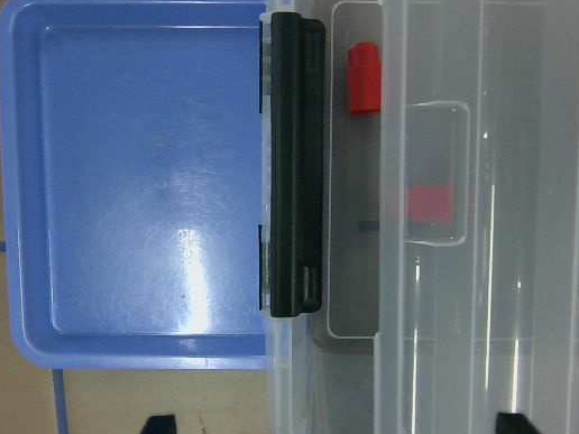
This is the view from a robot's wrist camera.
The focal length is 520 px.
Taking depth into account, what's the distance between the point at 49,137 and the point at 189,94 in cm?
=> Approximately 13.4 centimeters.
So how far is the point at 71,349 from the point at 278,299 in cm?
=> Around 26.5 centimeters.
If you measured straight from the point at 202,126 to the point at 287,350 with a ruler, what would you get in cm?
=> Approximately 24.2 centimeters.
Camera-wise, the point at 49,137 or the point at 287,350, which is closer?
=> I'd say the point at 287,350.
How much larger is the depth of the point at 202,126 than that of the point at 278,299 in cm?
=> It's 16.7 centimeters farther away.
Compare the point at 71,349 with the point at 265,269: which one is closer to the camera?
=> That's the point at 265,269.
Find the depth of the point at 189,94. (in cm)
=> The point at 189,94 sits about 47.5 centimeters away.
